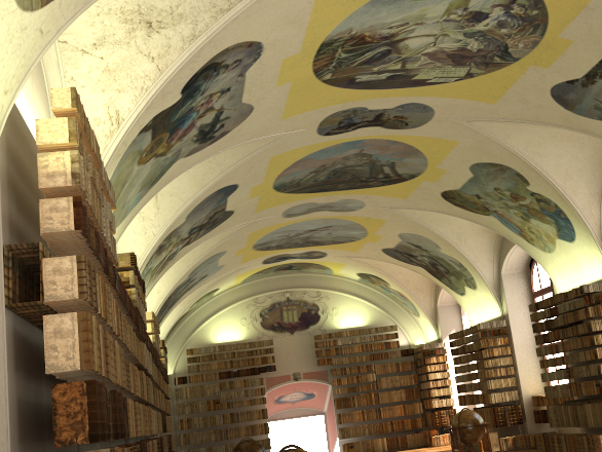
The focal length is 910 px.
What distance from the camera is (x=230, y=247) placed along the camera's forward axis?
2794 centimetres

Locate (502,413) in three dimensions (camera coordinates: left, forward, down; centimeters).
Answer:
(-605, 2736, 560)

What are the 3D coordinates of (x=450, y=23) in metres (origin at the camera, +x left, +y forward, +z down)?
(-2.36, 14.18, -3.21)

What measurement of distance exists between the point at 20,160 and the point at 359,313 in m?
29.7

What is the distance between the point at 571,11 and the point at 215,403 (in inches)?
993

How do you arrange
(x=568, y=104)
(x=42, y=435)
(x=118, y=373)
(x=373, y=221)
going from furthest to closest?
(x=373, y=221) → (x=568, y=104) → (x=118, y=373) → (x=42, y=435)

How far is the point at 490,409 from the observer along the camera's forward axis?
2767cm

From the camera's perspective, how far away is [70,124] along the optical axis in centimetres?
774

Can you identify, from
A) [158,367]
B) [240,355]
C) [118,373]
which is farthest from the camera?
[240,355]

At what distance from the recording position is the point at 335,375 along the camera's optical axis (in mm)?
36251

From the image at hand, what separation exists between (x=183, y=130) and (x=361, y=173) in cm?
934

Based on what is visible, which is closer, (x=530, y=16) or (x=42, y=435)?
(x=42, y=435)

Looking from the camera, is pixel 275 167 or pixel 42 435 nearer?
pixel 42 435

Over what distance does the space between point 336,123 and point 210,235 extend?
6.92m

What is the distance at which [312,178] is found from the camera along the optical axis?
2267cm

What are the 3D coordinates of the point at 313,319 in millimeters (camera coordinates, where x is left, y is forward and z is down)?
(-537, 37458, 3824)

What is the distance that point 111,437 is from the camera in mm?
8612

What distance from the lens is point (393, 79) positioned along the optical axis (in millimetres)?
16449

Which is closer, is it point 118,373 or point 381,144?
point 118,373

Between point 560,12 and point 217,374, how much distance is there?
24.9 meters

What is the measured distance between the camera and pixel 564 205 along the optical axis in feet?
68.5

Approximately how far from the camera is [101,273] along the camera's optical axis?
32.0 feet

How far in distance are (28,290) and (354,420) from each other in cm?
2865
